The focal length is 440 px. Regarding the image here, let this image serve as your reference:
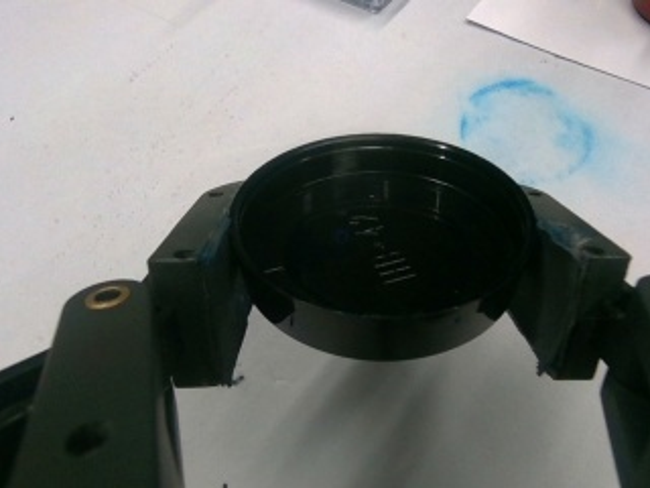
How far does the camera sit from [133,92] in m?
0.20

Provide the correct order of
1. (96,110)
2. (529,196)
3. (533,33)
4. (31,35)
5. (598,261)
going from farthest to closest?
1. (31,35)
2. (96,110)
3. (533,33)
4. (529,196)
5. (598,261)

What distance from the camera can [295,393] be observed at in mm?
128

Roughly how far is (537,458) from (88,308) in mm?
110

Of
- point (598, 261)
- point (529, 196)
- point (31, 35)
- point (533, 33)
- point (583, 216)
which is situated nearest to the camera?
point (598, 261)

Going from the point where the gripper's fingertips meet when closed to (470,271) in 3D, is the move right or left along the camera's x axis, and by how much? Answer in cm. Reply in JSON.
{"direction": "right", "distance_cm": 2.0}

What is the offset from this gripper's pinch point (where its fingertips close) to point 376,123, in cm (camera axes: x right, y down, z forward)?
(0.9, -4.2, 6.1)

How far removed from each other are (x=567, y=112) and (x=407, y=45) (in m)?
0.07

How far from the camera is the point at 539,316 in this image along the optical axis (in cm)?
8.3

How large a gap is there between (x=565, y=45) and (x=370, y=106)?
8.3cm

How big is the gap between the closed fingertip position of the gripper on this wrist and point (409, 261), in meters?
0.02

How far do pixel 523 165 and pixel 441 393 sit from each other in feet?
0.27

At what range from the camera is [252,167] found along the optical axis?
0.17 metres

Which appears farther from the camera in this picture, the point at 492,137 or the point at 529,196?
the point at 492,137

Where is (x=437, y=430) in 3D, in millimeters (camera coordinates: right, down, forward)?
(31, 50, 117)

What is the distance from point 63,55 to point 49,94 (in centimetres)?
2.6

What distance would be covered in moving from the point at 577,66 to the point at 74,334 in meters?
0.19

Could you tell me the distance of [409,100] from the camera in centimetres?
17.1

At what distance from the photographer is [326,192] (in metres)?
0.10

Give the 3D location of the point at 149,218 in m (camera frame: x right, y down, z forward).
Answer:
(-0.064, -0.009, 0.166)

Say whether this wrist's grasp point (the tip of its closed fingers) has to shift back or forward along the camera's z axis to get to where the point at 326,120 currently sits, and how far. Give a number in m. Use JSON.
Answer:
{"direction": "forward", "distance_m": 0.066}

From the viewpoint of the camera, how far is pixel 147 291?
0.07 m

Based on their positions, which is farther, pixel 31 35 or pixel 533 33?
pixel 31 35

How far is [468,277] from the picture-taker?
0.300 feet

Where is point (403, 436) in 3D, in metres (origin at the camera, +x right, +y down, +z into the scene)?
(0.021, 0.052, 0.118)

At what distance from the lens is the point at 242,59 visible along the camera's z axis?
19.7 centimetres

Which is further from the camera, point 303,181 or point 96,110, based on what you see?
point 96,110
